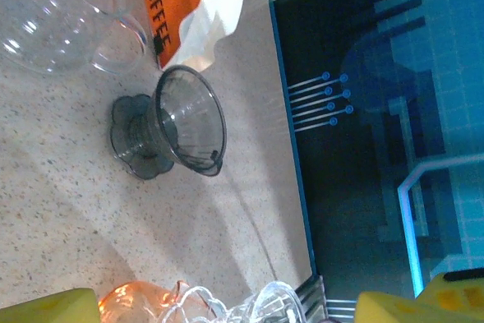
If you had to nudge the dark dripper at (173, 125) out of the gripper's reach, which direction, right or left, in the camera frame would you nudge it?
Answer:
left
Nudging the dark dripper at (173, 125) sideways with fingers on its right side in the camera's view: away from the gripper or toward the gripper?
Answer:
away from the gripper
